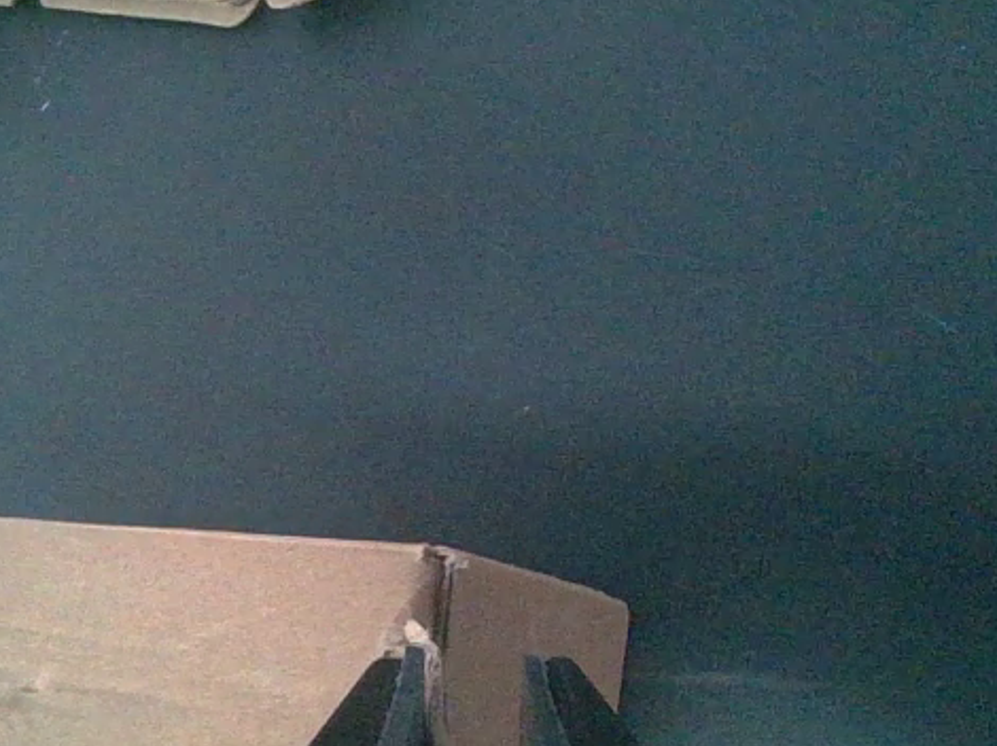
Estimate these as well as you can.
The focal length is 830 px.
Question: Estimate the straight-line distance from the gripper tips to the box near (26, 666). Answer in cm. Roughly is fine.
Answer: 8

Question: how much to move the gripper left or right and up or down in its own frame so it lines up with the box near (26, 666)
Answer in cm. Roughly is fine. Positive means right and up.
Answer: (-7, -3)

